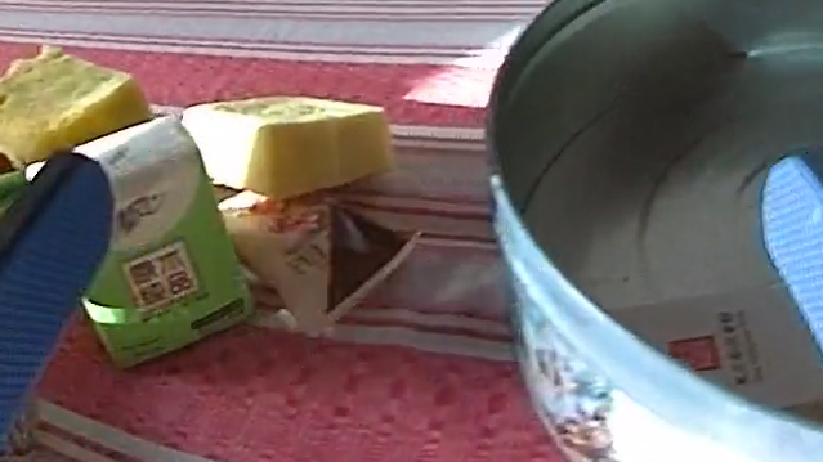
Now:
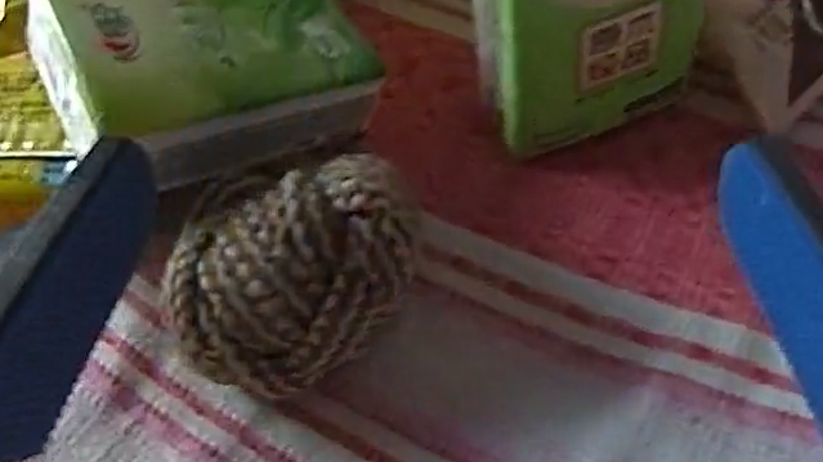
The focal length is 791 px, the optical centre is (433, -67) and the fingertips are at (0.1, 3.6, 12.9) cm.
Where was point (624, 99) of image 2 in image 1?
[188, 318]
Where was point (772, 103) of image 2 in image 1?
[310, 313]
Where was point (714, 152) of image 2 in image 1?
[271, 354]
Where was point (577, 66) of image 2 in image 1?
[131, 293]
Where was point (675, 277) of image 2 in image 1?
[228, 443]
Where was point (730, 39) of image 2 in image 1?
[273, 267]
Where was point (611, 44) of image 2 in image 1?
[150, 276]
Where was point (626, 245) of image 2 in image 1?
[195, 423]
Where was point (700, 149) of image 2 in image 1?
[260, 353]
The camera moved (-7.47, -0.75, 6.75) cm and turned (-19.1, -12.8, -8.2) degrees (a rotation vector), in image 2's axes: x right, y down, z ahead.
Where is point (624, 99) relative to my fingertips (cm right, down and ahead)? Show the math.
Same point in image 1: (188, 318)
Lens distortion: too large to triangulate
Estimated depth ≈ 17.2 cm
Right of the camera ≈ 4.3 cm
Down from the camera ≈ 3.8 cm
Offset = (right, down, depth) − fingertips = (4.3, 3.8, 17.2) − (0.1, 3.6, 12.9) = (4.2, 0.2, 4.3) cm
Between the fingers? no
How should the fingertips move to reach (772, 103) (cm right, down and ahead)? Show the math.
Same point in image 1: (310, 313)
Lens distortion: too large to triangulate
Estimated depth ≈ 17.0 cm
Right of the camera ≈ 7.9 cm
Down from the camera ≈ 4.0 cm
Offset = (right, down, depth) − fingertips = (7.9, 4.0, 17.0) − (0.1, 3.6, 12.9) = (7.8, 0.4, 4.1) cm
Between the fingers? no
